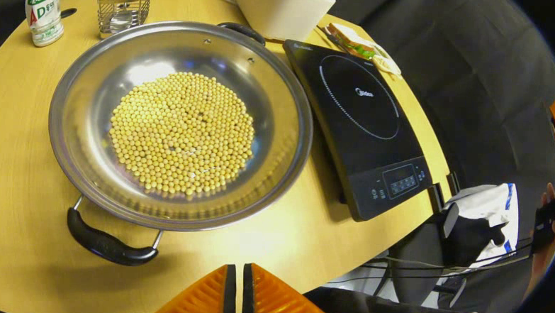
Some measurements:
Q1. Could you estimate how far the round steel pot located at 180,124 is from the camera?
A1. 24.9 cm

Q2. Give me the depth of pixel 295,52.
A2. 35.5 cm

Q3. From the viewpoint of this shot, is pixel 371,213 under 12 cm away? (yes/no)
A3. no

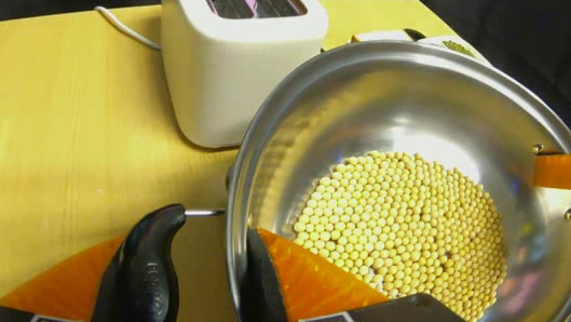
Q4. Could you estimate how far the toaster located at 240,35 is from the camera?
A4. 23.3 cm

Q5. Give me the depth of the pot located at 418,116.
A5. 26.0 cm

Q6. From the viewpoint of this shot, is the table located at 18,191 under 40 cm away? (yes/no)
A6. yes

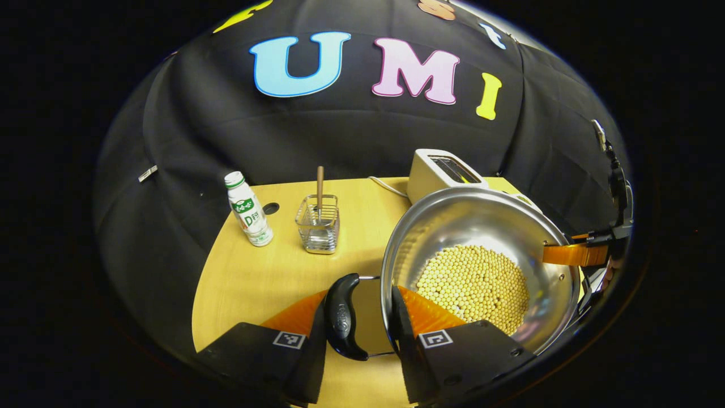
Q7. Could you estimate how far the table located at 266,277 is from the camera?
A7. 30.8 cm

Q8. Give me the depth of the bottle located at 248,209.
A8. 30.8 cm

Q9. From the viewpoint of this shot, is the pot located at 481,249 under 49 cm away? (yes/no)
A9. yes

